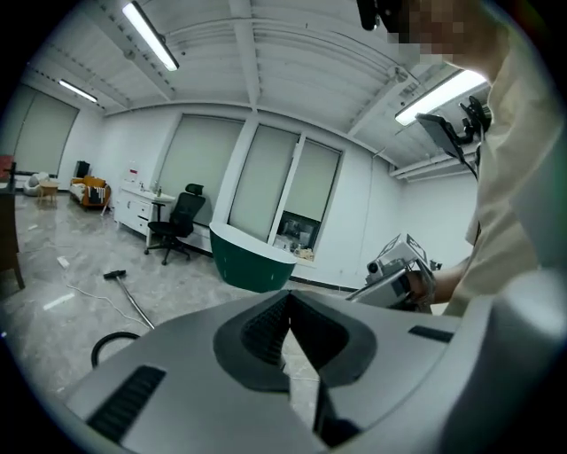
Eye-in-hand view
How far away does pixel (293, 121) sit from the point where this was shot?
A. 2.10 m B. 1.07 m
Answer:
A
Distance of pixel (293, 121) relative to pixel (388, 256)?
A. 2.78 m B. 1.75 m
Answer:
A
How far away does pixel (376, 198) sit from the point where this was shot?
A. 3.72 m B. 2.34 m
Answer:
B
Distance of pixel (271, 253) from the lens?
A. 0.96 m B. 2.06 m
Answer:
B
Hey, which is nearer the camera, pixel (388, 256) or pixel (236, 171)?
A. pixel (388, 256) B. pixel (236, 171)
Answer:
A
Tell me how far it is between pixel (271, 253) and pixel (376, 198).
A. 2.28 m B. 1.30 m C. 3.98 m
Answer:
A
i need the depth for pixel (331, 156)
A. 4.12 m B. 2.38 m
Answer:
B
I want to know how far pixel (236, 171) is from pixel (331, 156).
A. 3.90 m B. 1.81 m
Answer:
B
